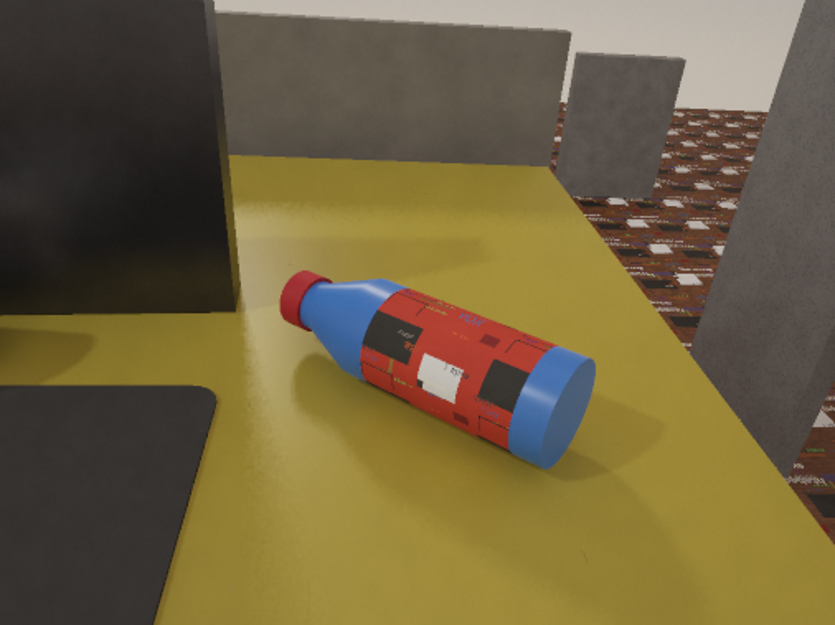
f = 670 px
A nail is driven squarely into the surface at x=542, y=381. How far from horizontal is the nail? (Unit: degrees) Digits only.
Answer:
55
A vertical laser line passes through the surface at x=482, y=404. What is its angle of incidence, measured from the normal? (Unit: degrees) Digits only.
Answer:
78
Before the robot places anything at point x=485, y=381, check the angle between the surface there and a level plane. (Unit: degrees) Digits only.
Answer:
56
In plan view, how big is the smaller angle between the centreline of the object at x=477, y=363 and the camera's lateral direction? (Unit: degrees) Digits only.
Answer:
36
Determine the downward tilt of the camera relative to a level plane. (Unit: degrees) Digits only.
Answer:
29
